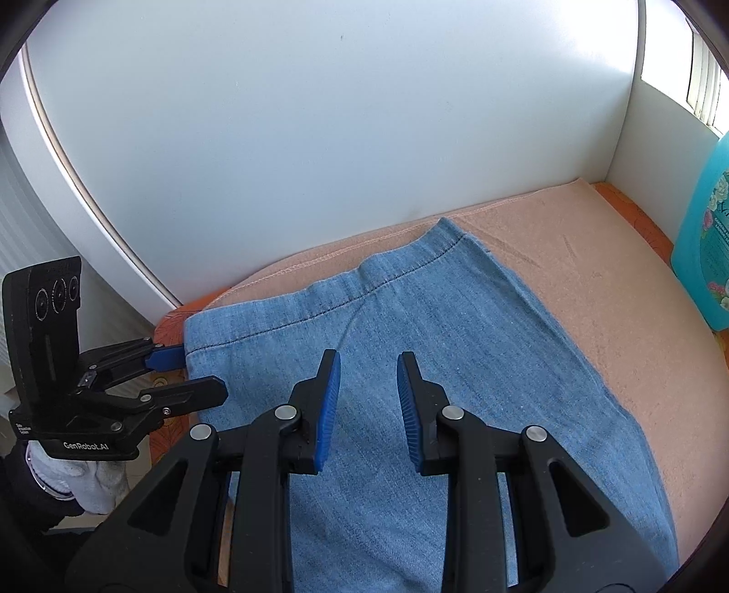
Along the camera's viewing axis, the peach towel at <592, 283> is 17.4 cm out.
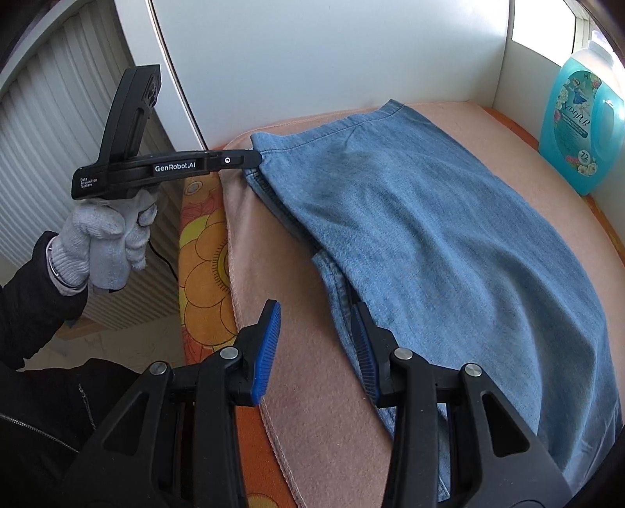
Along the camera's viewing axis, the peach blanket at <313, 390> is 12.9 cm out.
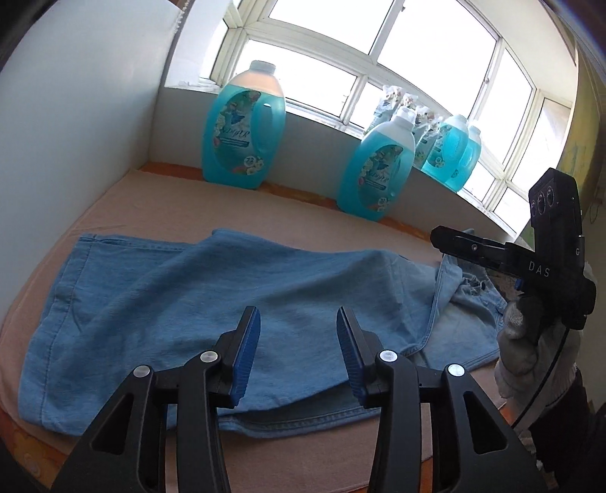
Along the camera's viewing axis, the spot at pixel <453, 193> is 63.4 cm out.
